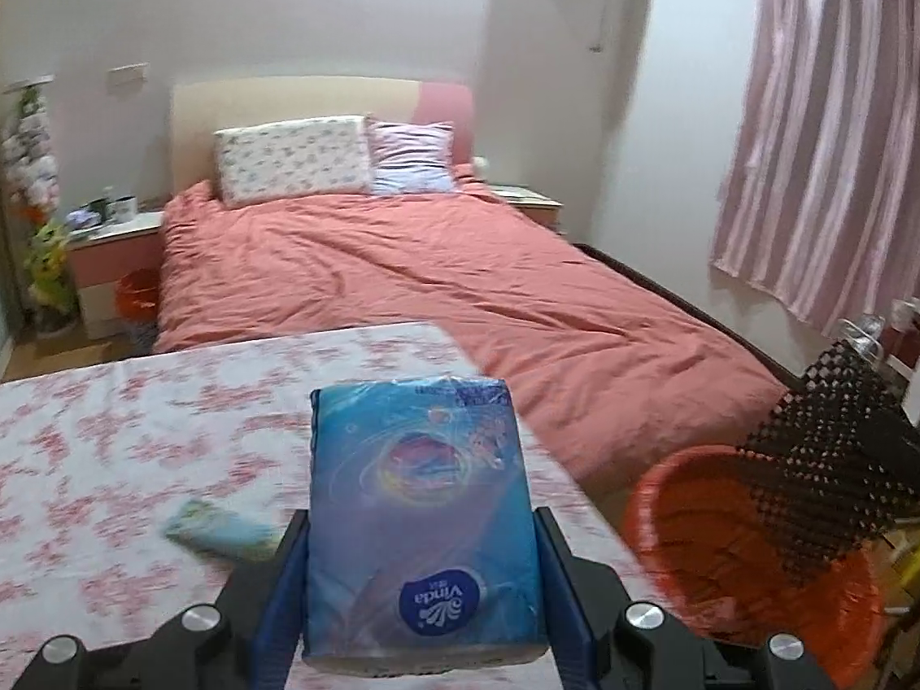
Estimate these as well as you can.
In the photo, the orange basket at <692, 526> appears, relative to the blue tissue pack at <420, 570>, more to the right.
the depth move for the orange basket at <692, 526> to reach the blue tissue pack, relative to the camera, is closer
